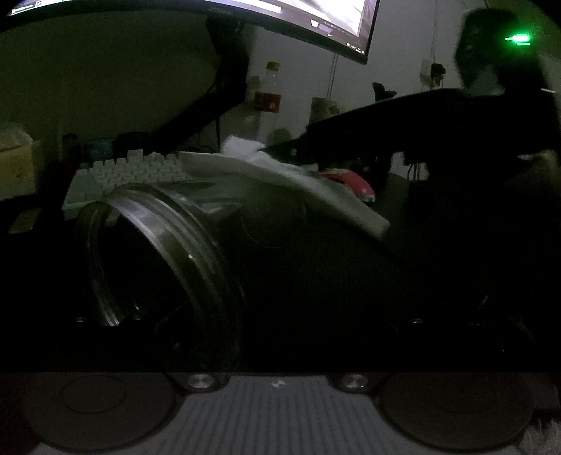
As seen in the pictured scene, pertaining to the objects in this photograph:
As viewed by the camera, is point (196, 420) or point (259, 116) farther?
point (259, 116)

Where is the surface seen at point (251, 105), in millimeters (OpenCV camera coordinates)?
(-58, -262, 472)

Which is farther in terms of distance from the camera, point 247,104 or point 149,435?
point 247,104

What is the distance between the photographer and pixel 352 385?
0.059 m

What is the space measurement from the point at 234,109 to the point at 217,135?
6.2 cm

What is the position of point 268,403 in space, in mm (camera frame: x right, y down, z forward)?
(-3, 41, 54)

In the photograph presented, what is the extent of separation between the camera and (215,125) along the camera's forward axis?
449mm

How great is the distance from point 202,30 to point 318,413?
511 mm

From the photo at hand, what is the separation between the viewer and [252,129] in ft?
1.634

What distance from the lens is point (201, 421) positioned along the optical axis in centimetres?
4.6

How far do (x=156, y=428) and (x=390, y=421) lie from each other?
52mm

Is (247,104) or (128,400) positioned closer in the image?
(128,400)

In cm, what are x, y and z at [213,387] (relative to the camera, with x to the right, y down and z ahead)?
(-1.8, 3.9, 5.9)

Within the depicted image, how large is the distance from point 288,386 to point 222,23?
517 mm

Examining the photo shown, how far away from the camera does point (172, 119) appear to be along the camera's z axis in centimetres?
38.9

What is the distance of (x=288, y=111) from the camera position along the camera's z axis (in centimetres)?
52.4

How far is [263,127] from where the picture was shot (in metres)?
0.509

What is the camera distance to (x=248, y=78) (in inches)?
17.27

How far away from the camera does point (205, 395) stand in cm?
5.5

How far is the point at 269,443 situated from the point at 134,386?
1.57 inches

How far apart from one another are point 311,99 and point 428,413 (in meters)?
0.614
